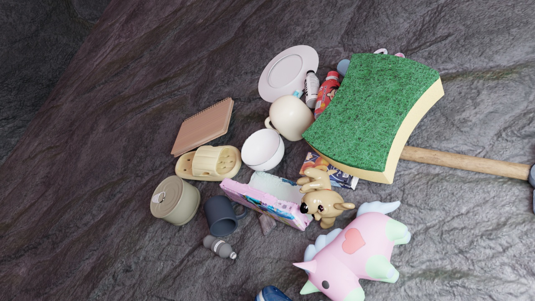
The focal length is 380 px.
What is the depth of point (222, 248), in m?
0.918
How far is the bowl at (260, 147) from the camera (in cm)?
98.3
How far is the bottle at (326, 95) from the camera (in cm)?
95.4
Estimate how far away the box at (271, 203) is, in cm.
88.9
